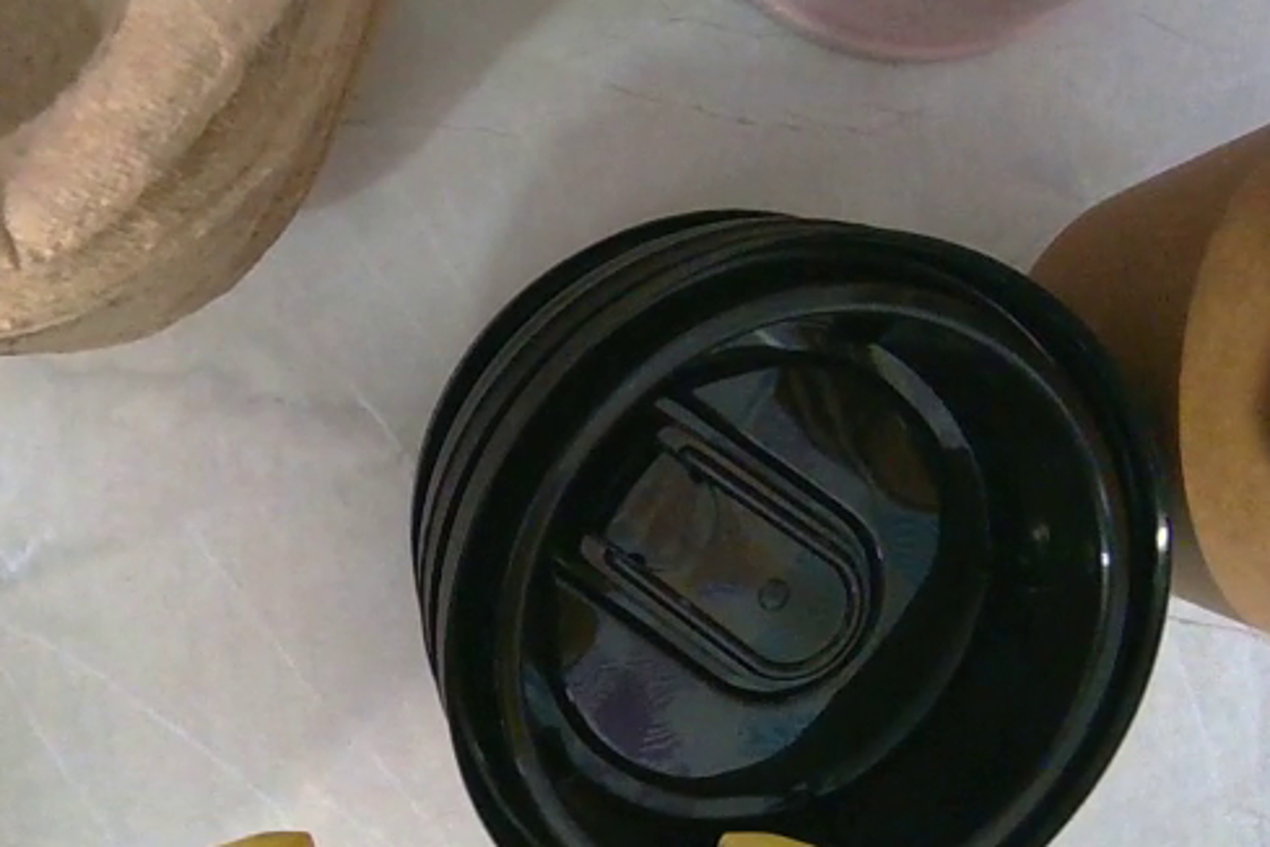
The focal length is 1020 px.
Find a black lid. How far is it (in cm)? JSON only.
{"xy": [793, 523], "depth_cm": 13.1}
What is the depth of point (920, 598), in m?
0.142
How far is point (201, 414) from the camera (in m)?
0.160
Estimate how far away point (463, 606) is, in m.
0.110
